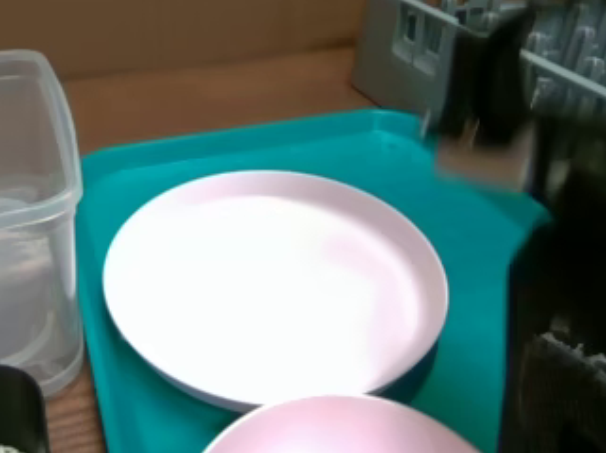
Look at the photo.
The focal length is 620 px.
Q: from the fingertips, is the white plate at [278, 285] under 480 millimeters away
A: yes
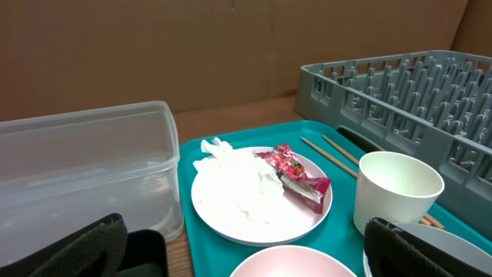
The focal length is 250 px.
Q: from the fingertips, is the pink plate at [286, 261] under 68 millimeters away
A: no
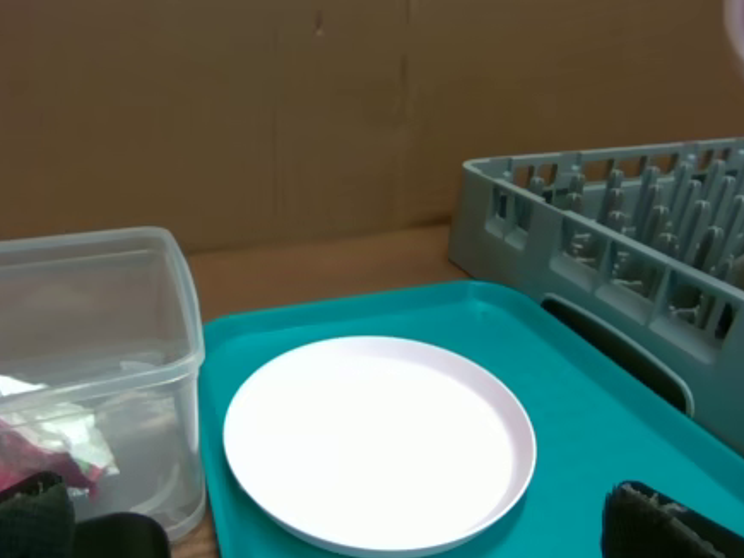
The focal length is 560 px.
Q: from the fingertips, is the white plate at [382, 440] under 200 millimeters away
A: no
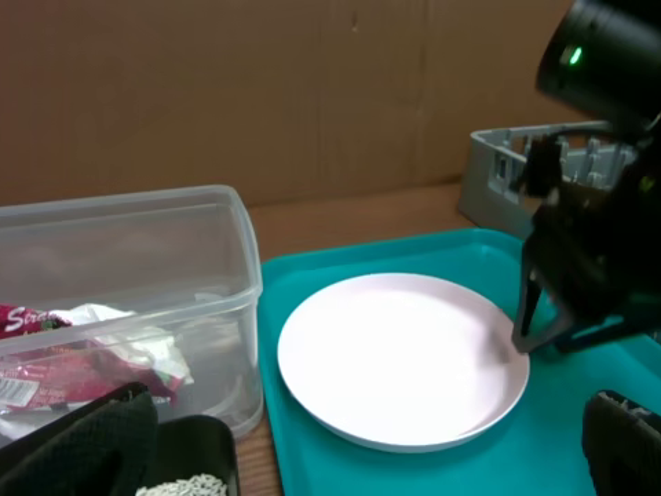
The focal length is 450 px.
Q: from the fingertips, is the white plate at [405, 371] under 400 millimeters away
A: yes
